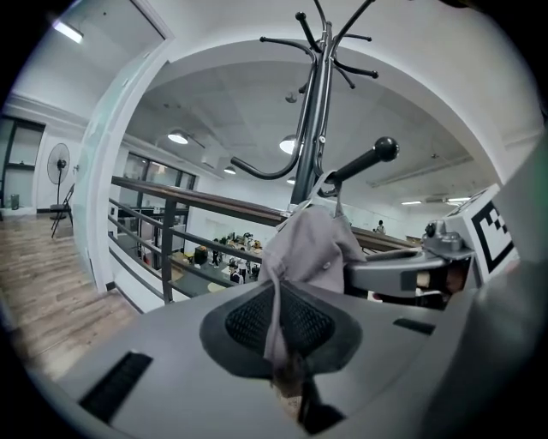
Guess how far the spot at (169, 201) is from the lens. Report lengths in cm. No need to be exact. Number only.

60

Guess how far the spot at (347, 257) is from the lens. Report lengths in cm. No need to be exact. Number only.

14

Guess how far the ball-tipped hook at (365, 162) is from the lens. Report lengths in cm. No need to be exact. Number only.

10

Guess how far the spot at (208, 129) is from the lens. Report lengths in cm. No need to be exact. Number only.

343

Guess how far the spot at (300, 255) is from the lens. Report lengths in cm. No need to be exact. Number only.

13

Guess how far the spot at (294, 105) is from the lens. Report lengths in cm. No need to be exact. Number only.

224

